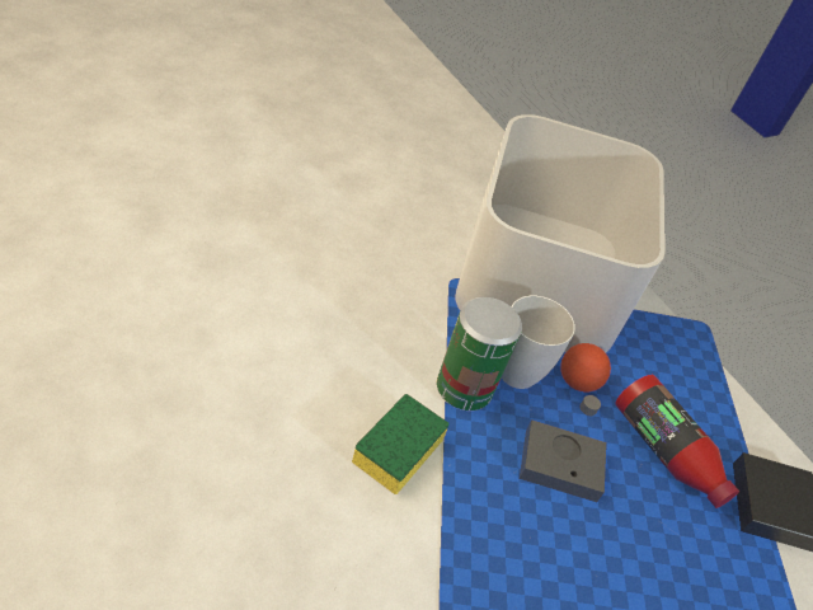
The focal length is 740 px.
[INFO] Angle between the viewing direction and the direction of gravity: 45 deg
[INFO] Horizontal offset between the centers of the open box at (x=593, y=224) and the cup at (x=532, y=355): 0.19 m
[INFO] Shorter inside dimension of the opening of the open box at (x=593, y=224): 0.20 m
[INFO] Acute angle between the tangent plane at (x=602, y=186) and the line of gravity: 0 deg
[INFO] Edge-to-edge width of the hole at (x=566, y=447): 0.03 m
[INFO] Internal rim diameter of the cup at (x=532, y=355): 0.07 m
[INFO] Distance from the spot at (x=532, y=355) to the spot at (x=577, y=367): 0.07 m
